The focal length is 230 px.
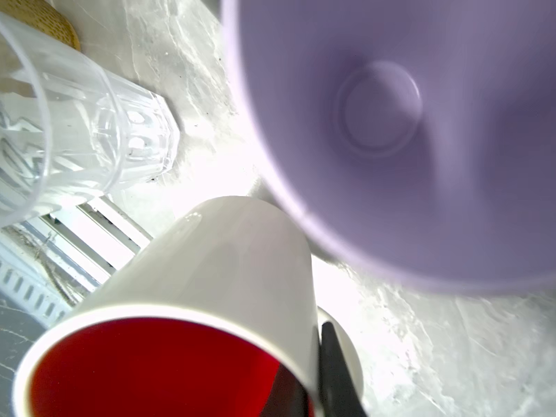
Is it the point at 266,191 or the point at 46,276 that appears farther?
the point at 46,276

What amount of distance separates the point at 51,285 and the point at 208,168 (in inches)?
6.82

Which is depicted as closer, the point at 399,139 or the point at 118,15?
the point at 399,139

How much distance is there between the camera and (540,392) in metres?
0.160

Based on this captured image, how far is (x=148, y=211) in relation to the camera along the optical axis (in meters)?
0.202

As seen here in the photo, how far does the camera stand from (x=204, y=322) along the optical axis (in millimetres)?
64

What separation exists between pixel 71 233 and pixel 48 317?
7.9 cm

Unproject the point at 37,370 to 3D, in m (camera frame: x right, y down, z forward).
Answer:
(-0.065, 0.041, 0.076)

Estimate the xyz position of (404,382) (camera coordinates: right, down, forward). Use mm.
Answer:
(104, 134, 183)

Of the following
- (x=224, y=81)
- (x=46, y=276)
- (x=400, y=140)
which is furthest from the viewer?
(x=46, y=276)

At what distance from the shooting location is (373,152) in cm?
14.9

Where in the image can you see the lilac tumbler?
(431,126)

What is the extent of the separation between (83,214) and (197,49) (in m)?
0.155

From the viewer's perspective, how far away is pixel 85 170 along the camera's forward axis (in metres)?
0.119

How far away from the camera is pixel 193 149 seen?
0.182 meters

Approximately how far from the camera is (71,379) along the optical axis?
8.6cm

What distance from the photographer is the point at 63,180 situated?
0.365ft

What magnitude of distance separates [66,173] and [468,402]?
29.9 cm
